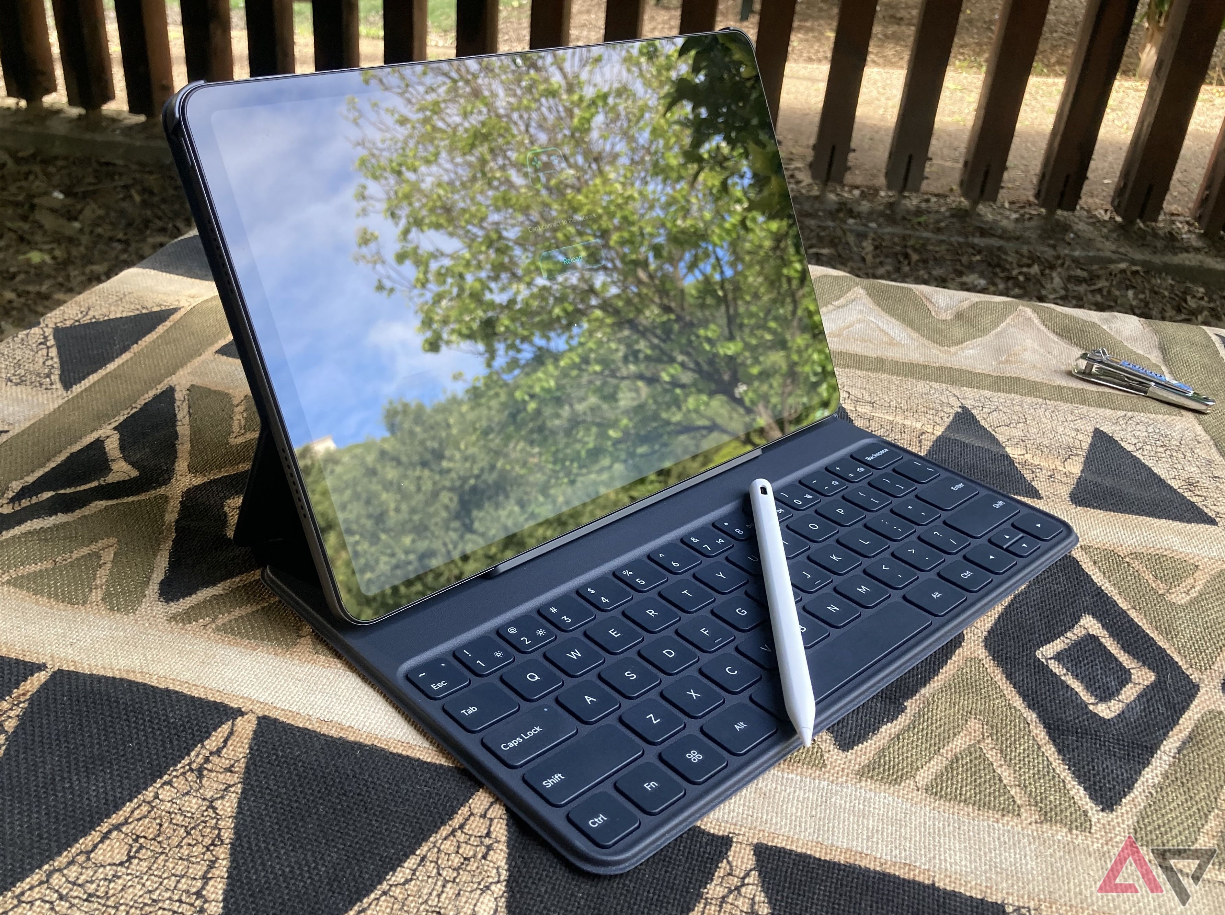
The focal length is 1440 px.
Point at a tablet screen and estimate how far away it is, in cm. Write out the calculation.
Pixel: (510, 293)
Edges: (255, 327), (799, 254)
Apparent size = √((799 - 255)² + (327 - 254)²) = 549 px
Actual size ≈ 21.7 cm
Distance from the camera = focal length × actual size / apparent size = 1440 × 21.7 / 549 = 56.9 cm
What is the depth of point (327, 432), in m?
0.50
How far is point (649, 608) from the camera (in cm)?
53.4
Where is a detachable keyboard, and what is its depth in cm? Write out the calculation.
Pixel: (698, 643)
Edges: (466, 759), (1048, 515)
Apparent size = √((1048 - 466)² + (759 - 515)²) = 631 px
Actual size ≈ 22.7 cm
Distance from the camera = focal length × actual size / apparent size = 1440 × 22.7 / 631 = 51.8 cm
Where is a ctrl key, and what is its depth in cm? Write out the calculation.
Pixel: (604, 820)
Edges: (570, 811), (637, 827)
Apparent size = √((637 - 570)² + (827 - 811)²) = 69 px
Actual size ≈ 2.2 cm
Distance from the camera = focal length × actual size / apparent size = 1440 × 2.2 / 69 = 45.9 cm
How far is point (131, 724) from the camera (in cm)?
48.7
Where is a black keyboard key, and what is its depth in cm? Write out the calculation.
Pixel: (862, 645)
Edges: (812, 680), (918, 612)
Apparent size = √((918 - 812)² + (680 - 612)²) = 126 px
Actual size ≈ 4.6 cm
Distance from the camera = focal length × actual size / apparent size = 1440 × 4.6 / 126 = 52.6 cm
